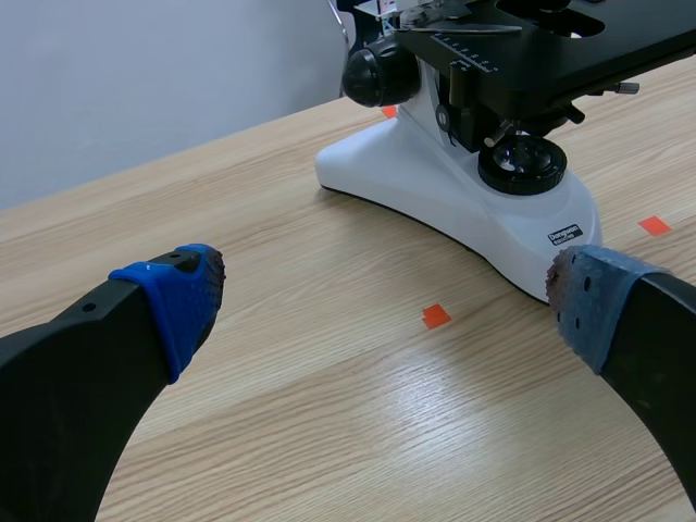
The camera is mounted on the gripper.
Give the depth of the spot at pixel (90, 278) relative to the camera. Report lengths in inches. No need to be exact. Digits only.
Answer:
17
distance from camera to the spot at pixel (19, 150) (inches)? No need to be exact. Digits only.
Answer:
43
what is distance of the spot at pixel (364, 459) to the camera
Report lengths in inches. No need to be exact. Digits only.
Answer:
11
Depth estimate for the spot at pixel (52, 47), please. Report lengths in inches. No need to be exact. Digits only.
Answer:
41
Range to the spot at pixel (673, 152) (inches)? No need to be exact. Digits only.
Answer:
17
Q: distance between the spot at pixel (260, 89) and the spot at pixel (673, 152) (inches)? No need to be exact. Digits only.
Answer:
50
